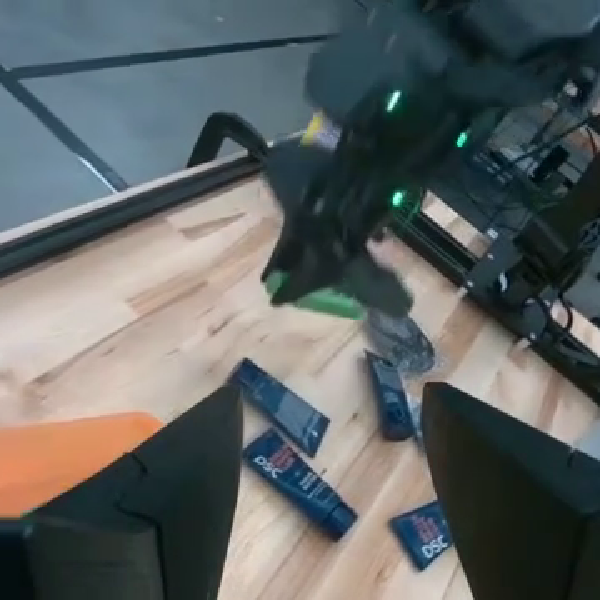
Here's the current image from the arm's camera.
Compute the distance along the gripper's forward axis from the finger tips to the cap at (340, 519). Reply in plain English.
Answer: Only counting the approach direction, the cap at (340, 519) is forward of the fingertip plane by 24.0 centimeters.
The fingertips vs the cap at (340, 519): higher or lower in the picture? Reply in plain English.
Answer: The fingertips are higher in the picture.
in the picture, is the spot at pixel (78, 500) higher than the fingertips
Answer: No.
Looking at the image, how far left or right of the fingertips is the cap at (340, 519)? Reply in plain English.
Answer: The left-right offset of the cap at (340, 519) with respect to the end effector is 2.8 centimeters right.
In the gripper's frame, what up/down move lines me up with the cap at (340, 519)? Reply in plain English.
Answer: For the arm to point straight at the cap at (340, 519), its up/down shift in the end effector's frame is 24.3 centimeters down.
